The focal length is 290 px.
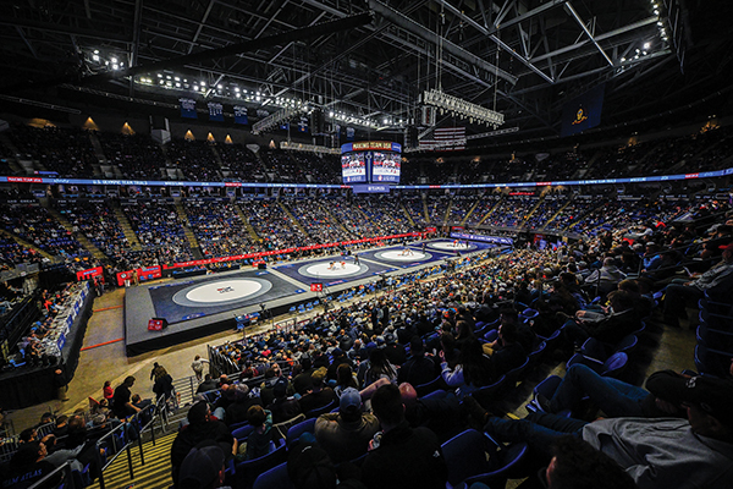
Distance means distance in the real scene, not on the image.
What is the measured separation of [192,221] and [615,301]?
115ft

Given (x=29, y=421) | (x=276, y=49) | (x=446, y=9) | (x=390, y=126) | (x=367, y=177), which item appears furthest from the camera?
(x=390, y=126)

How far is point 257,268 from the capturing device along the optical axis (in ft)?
85.4

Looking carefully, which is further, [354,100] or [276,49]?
[354,100]

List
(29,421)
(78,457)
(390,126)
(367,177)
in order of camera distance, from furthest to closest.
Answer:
(390,126) → (367,177) → (29,421) → (78,457)

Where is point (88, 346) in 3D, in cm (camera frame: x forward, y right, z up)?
(1323, -1288, -473)

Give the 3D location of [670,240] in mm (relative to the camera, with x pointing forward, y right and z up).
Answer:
(9250, 9837, 139)

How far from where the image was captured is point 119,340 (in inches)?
546

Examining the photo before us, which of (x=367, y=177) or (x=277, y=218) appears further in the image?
(x=277, y=218)

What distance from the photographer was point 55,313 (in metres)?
13.5

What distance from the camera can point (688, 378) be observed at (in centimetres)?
188

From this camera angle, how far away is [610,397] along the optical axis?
251 centimetres

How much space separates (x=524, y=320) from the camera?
606 centimetres

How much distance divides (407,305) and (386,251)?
68.1 ft

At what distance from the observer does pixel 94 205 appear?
2734cm

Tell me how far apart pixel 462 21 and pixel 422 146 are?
38.1 ft

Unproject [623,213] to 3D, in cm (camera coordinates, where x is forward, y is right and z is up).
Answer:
(3014, 2715, 329)

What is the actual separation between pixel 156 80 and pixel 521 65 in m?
26.2

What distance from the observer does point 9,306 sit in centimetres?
1219

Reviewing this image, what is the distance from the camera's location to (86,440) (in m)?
4.65

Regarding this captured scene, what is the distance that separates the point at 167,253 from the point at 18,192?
1257 centimetres

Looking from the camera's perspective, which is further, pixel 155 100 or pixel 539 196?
pixel 539 196

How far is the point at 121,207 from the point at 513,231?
150 feet
